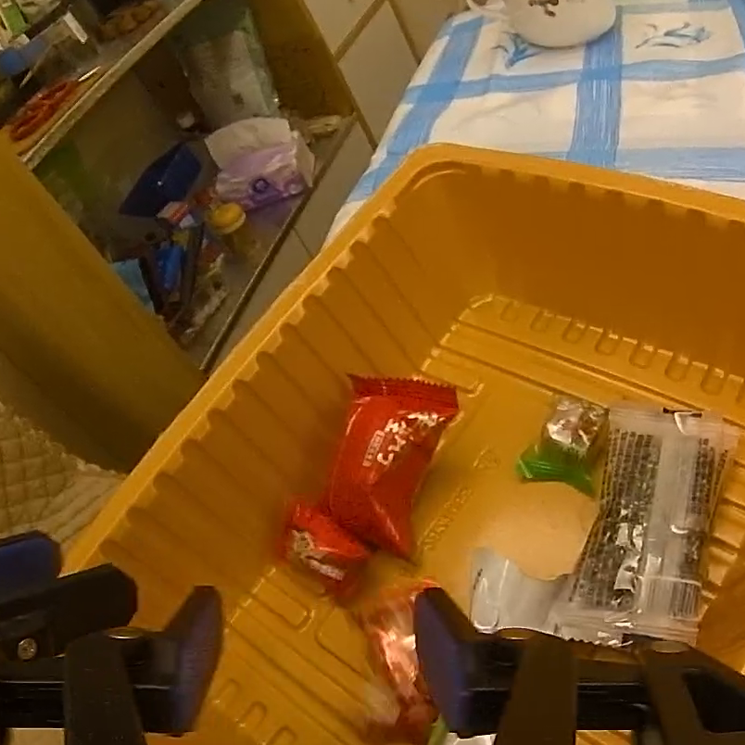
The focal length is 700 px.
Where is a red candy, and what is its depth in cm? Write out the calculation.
Position in the image: (399, 417)
Edge pixels: (371, 544), (408, 380)
Apparent size = √((408 − 371)² + (544 − 380)²) = 168 px
True size ≈ 6.2 cm
Distance from the camera = focal length × true size / apparent size = 700 × 6.2 / 168 = 25.8 cm
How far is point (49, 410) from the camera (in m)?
1.099
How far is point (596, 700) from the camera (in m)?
0.080
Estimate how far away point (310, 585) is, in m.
0.266
